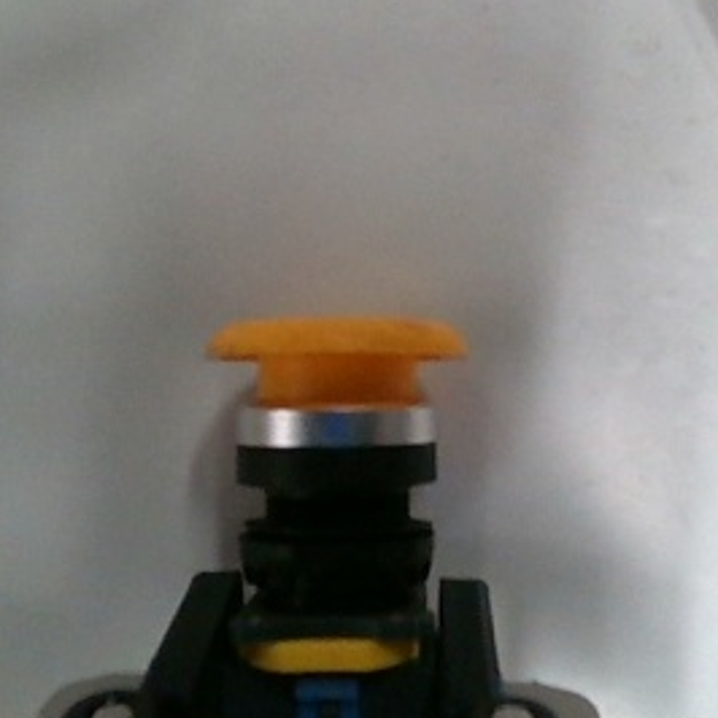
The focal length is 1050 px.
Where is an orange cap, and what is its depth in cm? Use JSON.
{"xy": [314, 360], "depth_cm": 14.4}
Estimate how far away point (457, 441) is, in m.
0.17
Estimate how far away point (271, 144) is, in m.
0.18
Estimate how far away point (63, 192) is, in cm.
18.0
